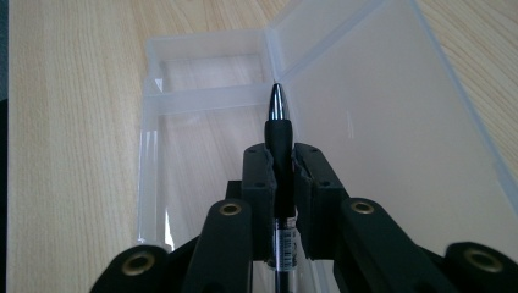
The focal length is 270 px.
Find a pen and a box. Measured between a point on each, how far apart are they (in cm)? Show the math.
Pen: at (277, 125), depth ~ 10.1 cm
Box: at (381, 111), depth ~ 16.3 cm
Offset across the image ~ 7.0 cm
Depth offset = 16.3 - 10.1 = 6.2 cm
Total distance = sqrt(offset across the image**2 + depth offset**2) = sqrt(7.0**2 + 6.2**2) = 9.4 cm
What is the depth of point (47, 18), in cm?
18.7
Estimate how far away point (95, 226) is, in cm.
13.2
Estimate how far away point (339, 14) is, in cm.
19.6
